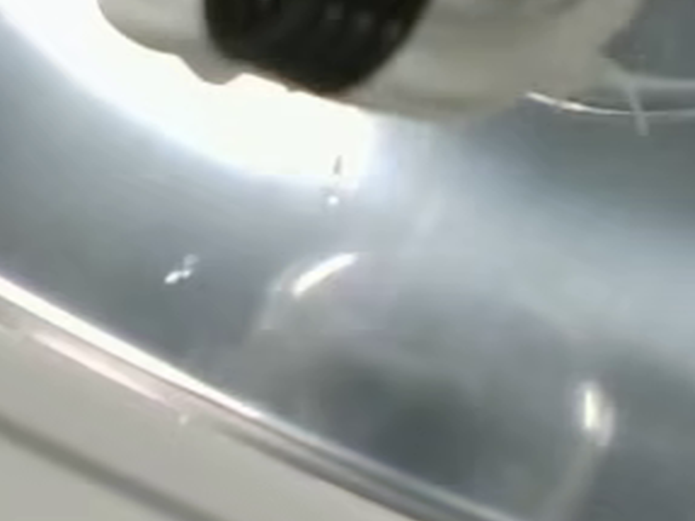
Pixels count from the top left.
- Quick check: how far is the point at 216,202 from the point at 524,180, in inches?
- Straight line: 1.7 in.
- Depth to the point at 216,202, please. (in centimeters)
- 20.1 cm from the camera.
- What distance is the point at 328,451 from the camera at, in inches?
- I'd estimate 7.3 in.
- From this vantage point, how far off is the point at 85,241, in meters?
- Maybe 0.194 m.
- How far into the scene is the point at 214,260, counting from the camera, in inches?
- 7.7 in, roughly.
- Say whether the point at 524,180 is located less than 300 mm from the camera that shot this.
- Yep.
